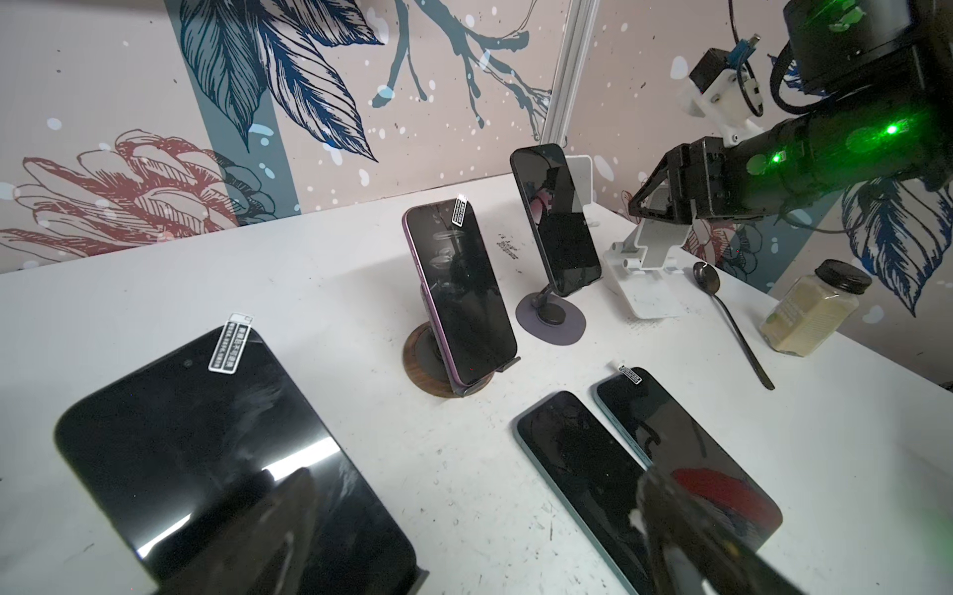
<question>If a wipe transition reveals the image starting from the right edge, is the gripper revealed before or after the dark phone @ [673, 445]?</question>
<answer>After.</answer>
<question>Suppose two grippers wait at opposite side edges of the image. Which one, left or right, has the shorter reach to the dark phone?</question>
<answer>Right.</answer>
